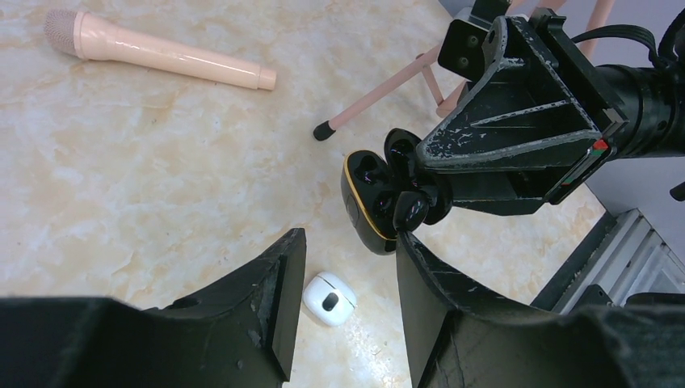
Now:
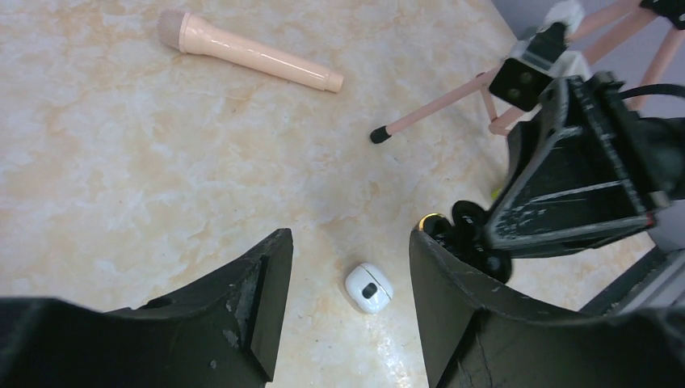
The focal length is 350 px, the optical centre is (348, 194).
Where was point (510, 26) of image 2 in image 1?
[446, 7]
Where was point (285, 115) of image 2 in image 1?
[216, 121]
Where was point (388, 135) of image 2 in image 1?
[332, 130]
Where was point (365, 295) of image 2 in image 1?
[326, 307]
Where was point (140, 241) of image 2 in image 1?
[50, 286]
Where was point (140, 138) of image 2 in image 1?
[38, 164]
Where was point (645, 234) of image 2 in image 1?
[596, 199]
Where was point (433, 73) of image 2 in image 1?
[373, 60]
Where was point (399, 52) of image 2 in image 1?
[335, 41]
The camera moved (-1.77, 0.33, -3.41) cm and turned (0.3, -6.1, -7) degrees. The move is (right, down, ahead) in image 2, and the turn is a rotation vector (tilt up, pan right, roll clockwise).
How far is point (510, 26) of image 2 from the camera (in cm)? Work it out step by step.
Same point in image 1: (446, 7)
Lens distortion: small
Without the rotation = (446, 7) rotated by (-0.3, 6.1, 7) degrees = (510, 18)
Disparity in y = 18 - 26 = -8 px, too small to triangulate
Depth: about 71.1 cm
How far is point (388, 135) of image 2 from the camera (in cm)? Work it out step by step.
Same point in image 1: (332, 130)
Lens distortion: small
Without the rotation = (332, 130) rotated by (-0.3, 6.1, 7) degrees = (377, 133)
Disparity in x = 377 - 388 = -11 px
Pixels from centre = 377 - 348 = 29 px
Depth = (focal length * move right - pixels from centre * move ahead) / disparity = (350 * (-1.77) - 29 * (-3.41)) / (-11) = (-619.5 - (-98.89)) / (-11) = -520.61 / (-11) = 47.3 cm
